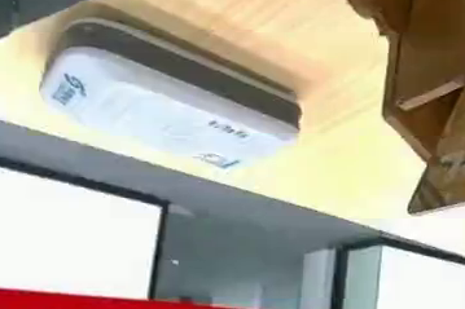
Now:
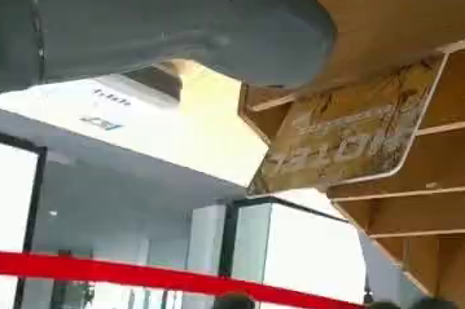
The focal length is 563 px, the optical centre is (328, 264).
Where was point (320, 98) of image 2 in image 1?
out of view
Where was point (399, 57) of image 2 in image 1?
out of view
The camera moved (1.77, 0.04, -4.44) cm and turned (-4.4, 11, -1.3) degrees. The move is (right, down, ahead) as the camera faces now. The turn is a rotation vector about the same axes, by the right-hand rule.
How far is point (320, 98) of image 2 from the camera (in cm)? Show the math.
Match in image 1: out of view, so can't triangulate
Estimated depth ≈ 16.1 cm
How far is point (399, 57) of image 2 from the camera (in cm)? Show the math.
Match in image 1: out of view, so can't triangulate
Estimated depth ≈ 14.0 cm
